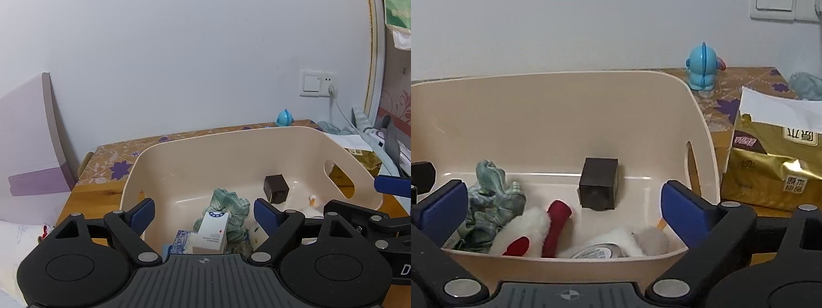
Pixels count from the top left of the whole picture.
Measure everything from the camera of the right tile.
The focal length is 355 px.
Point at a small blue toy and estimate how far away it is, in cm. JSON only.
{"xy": [702, 64], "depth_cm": 49.0}
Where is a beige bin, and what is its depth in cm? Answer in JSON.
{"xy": [534, 103], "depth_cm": 34.7}
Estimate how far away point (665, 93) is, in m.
0.304
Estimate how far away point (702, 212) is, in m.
0.105
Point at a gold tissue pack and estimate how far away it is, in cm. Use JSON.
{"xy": [791, 169], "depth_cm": 26.1}
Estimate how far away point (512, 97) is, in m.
0.348
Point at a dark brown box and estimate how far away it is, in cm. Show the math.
Pixel: (599, 182)
Opposite edges: (596, 211), (599, 157)
Span in the image = sqrt((599 - 596)^2 + (211 - 157)^2) = 54 px
Actual span: about 5.2 cm
Distance from the camera = focal length * actual span / span in the image = 355 * 5.2 / 54 = 34.2 cm
